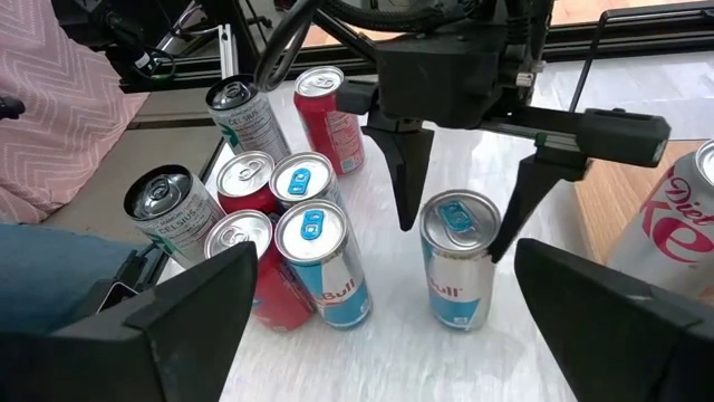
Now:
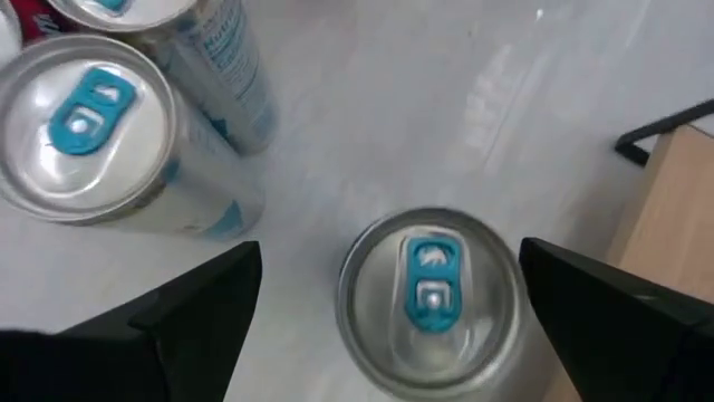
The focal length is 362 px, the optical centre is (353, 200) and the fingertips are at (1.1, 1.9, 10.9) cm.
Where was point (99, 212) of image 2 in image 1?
[317, 258]
